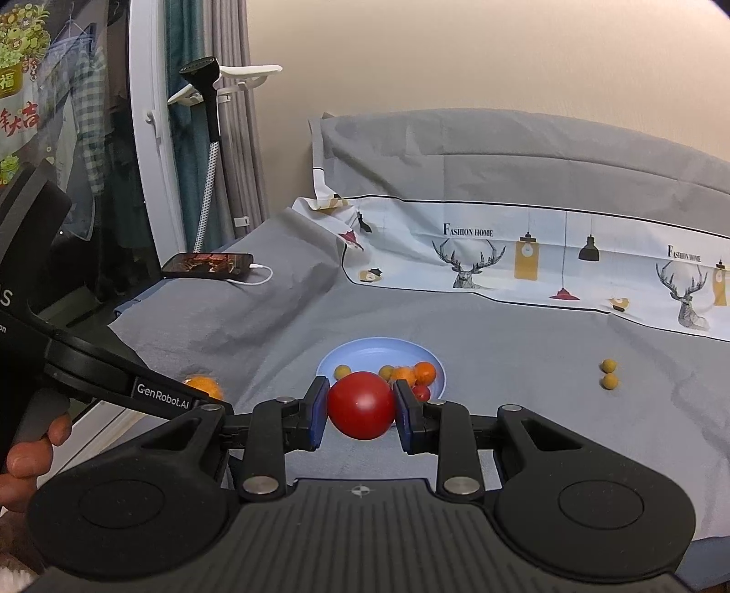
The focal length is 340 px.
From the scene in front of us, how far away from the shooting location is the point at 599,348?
1.774 ft

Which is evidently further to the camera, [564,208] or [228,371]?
[564,208]

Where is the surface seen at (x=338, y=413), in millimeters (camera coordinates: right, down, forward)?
(-9, 39, 121)

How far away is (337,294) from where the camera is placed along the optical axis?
30.72 inches

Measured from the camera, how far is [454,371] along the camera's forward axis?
0.545 meters

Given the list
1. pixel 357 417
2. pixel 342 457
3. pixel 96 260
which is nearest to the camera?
pixel 357 417

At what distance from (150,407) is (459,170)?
824 millimetres

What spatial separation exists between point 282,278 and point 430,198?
43.8 cm

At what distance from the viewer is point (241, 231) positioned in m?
1.039

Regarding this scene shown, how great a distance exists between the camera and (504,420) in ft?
0.273

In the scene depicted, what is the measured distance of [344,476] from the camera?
385 mm

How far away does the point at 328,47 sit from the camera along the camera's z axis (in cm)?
88.8

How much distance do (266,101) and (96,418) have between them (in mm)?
1293

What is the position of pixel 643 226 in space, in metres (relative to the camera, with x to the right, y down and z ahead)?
(0.692, -0.199, 0.612)

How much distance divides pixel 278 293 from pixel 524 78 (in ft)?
2.887

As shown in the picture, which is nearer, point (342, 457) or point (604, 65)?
point (342, 457)

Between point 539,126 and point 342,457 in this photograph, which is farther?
point 539,126

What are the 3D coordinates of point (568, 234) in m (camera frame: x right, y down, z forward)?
(0.502, -0.176, 0.713)

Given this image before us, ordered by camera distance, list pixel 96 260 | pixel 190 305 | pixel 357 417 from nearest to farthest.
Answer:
pixel 357 417
pixel 190 305
pixel 96 260

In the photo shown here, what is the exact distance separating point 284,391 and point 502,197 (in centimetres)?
65.8

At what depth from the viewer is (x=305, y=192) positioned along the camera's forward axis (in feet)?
3.843

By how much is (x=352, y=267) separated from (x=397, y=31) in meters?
0.762

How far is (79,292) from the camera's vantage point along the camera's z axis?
1262mm
